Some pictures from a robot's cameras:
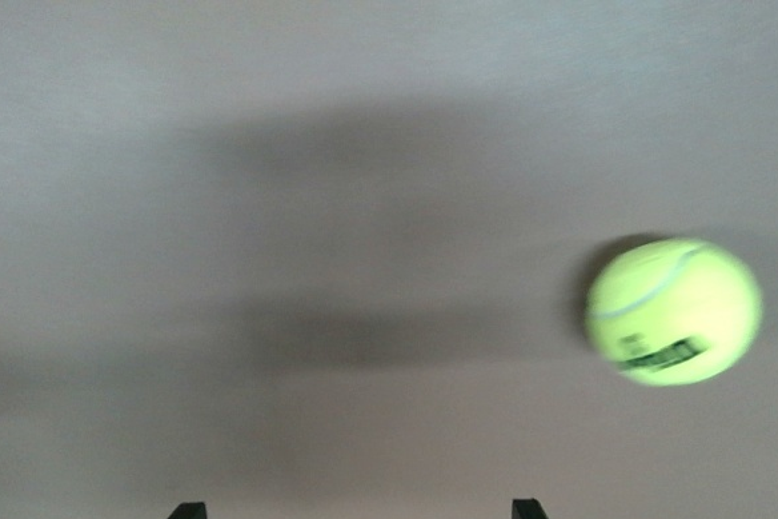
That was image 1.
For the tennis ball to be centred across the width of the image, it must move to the left.
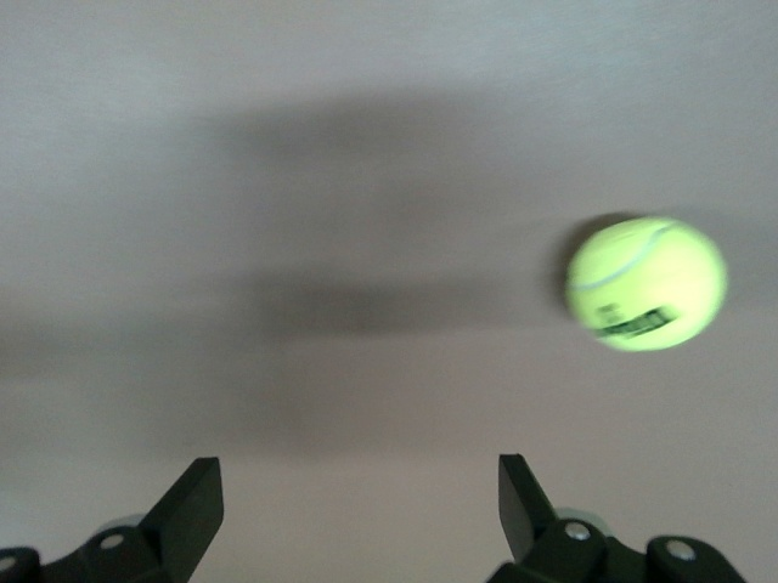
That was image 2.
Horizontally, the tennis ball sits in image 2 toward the right.
